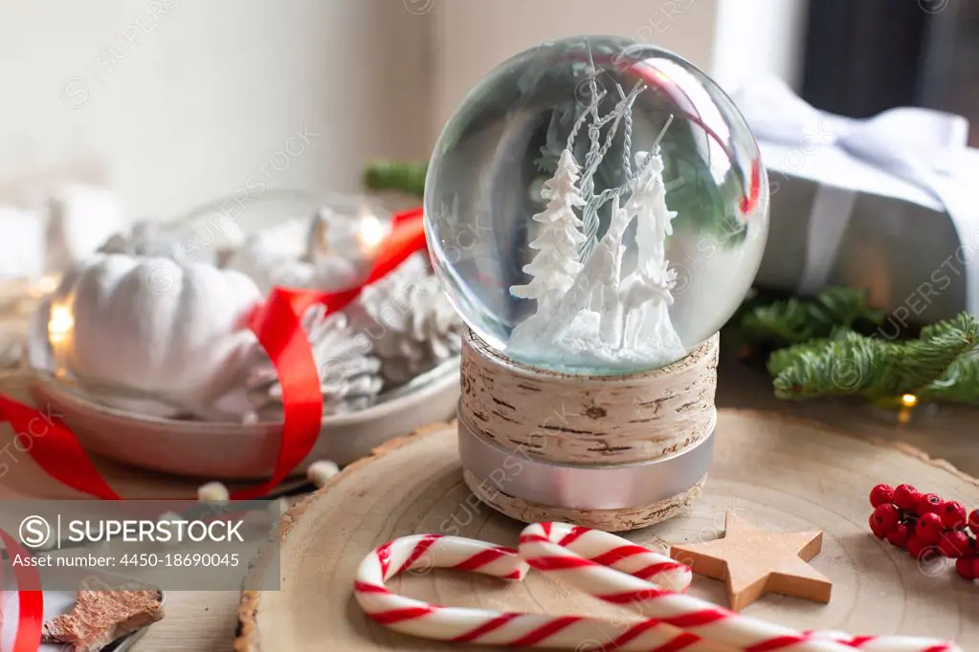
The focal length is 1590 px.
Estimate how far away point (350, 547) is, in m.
0.492
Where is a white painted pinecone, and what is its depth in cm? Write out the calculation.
Pixel: (332, 364)
Edge pixels: (249, 398), (371, 351)
Size in pixels = √((371 − 249)² + (398 − 351)²) = 131 px
Physical size ≈ 4.7 cm
Distance = focal length × physical size ÷ size in pixels = 1590 × 4.7 ÷ 131 = 57.0 cm
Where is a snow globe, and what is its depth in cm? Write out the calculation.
Pixel: (593, 274)
Edge pixels: (586, 525), (605, 36)
Size in pixels = √((605 − 586)² + (525 − 36)²) = 489 px
Physical size ≈ 15.0 cm
Distance = focal length × physical size ÷ size in pixels = 1590 × 15.0 ÷ 489 = 48.8 cm
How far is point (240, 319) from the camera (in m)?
0.559
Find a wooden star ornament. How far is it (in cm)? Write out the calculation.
Pixel: (758, 562)
Edge pixels: (670, 549), (831, 581)
Size in pixels = √((831 − 670)² + (581 − 549)²) = 164 px
Physical size ≈ 4.9 cm
Distance = focal length × physical size ÷ size in pixels = 1590 × 4.9 ÷ 164 = 47.5 cm
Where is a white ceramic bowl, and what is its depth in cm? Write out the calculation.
Pixel: (242, 440)
Edge pixels: (39, 404), (454, 414)
Size in pixels = √((454 − 39)² + (414 − 404)²) = 415 px
Physical size ≈ 14.5 cm
Distance = focal length × physical size ÷ size in pixels = 1590 × 14.5 ÷ 415 = 55.6 cm
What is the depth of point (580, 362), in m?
0.486
